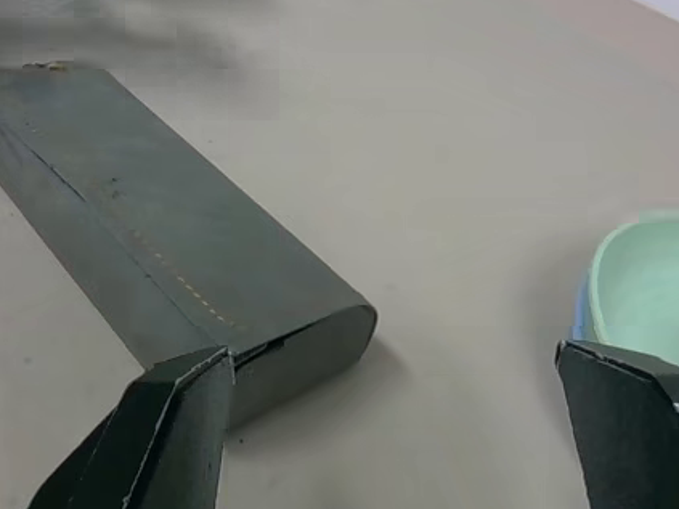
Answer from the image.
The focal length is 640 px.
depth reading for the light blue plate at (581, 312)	18.8 cm
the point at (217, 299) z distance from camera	15.3 cm
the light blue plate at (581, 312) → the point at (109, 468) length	15.6 cm
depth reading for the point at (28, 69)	21.9 cm
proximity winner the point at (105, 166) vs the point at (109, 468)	The point at (109, 468)
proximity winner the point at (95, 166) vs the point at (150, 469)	The point at (150, 469)
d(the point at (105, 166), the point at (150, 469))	13.9 cm
